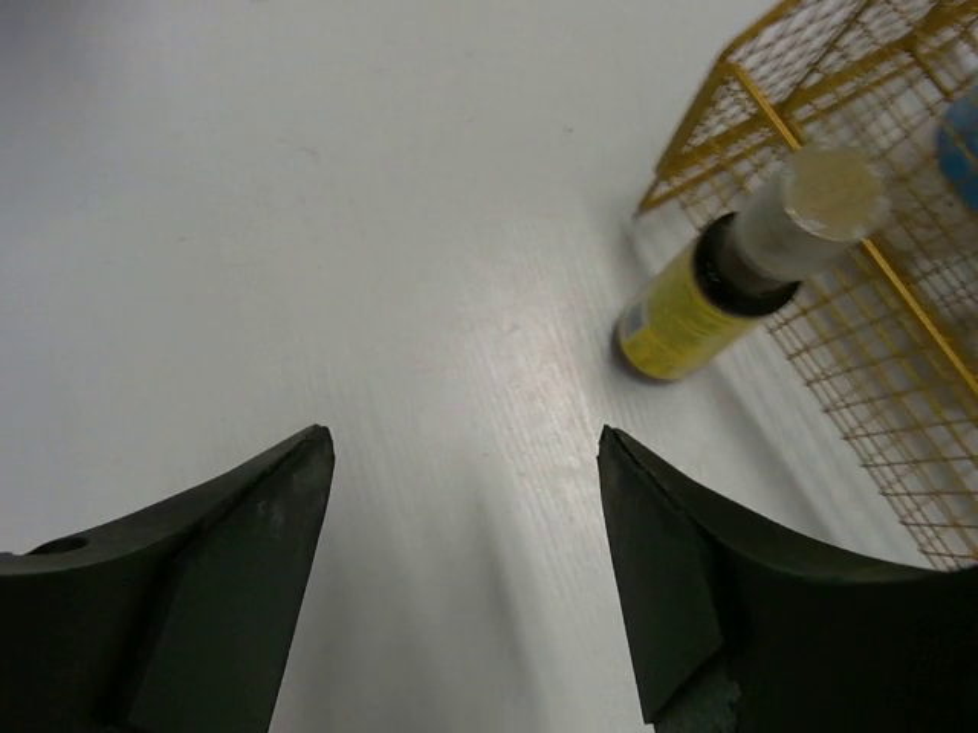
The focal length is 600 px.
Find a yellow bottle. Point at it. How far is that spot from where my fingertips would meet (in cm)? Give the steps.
Where the fingertips would meet: at (464, 442), depth ≈ 14.9 cm
Yellow bottle: at (741, 271), depth ≈ 17.6 cm
Ahead = object depth − fingertip depth = 17.6 − 14.9 = 2.7 cm
Right of the fingertips ≈ 8.1 cm
Down from the fingertips ≈ -4.7 cm
Distance = √(ahead² + right² + down²) = √(2.7² + 8.1² + (-4.7)²) = 9.7 cm
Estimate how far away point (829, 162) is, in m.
0.148
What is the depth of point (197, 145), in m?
0.311
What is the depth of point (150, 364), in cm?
28.8
